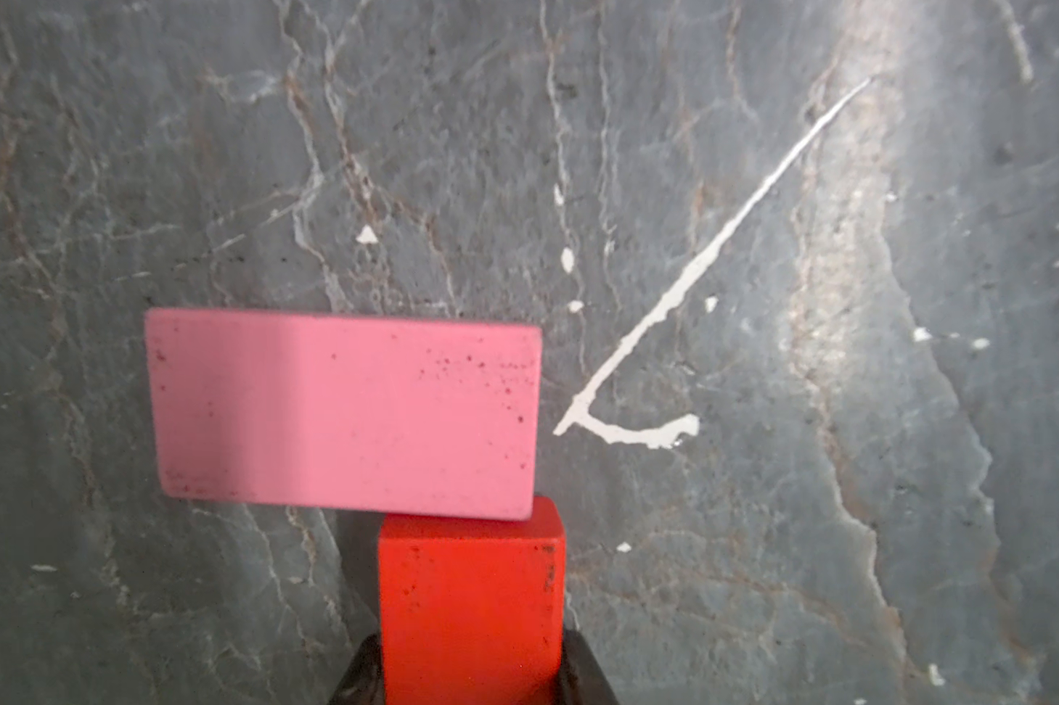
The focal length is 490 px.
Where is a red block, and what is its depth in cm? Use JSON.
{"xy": [468, 584], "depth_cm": 7.5}
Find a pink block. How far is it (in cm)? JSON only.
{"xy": [344, 413], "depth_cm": 7.5}
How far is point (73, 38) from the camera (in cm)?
7.9
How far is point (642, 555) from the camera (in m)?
0.091
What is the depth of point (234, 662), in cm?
10.1
